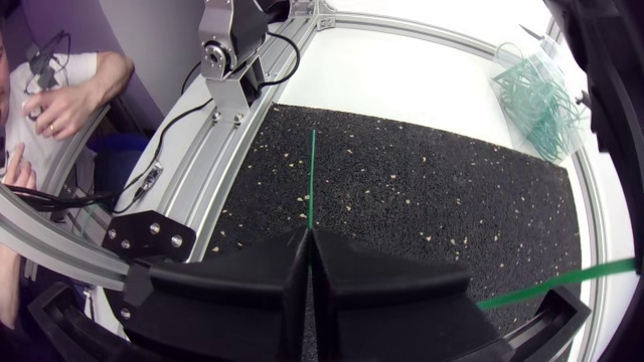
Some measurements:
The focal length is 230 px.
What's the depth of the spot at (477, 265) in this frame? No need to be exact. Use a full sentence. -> From the viewpoint of this photo, the spot at (477, 265) is 0.19 m away.
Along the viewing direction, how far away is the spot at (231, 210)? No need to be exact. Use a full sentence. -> The estimated depth of the spot at (231, 210) from the camera is 0.26 m.
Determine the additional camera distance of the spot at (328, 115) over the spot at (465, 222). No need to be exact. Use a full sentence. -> Relative to the camera, the spot at (328, 115) is deeper than the spot at (465, 222) by 0.10 m.
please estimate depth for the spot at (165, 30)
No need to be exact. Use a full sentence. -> The range from the camera to the spot at (165, 30) is 0.97 m.
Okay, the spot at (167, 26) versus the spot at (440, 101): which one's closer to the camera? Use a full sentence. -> The spot at (167, 26) and the spot at (440, 101) differ in depth, and the closer of them is the spot at (440, 101).
